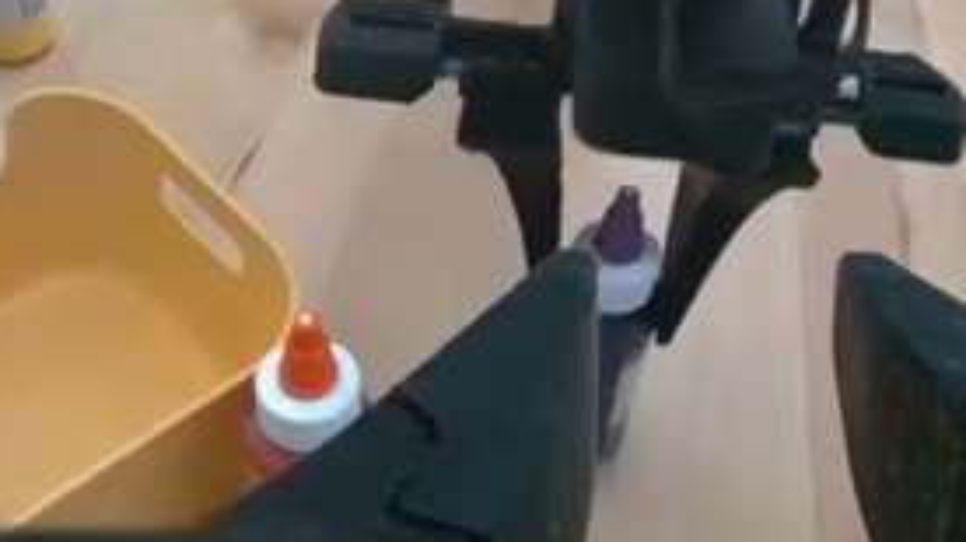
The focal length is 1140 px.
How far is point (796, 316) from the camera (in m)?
0.461
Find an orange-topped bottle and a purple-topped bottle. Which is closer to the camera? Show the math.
Orange-topped bottle: pixel (309, 400), depth ~ 29.0 cm
Purple-topped bottle: pixel (628, 260), depth ~ 34.2 cm
Depths: 29.0 < 34.2
Closer: orange-topped bottle
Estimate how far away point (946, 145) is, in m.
0.315
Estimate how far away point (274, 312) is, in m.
0.356
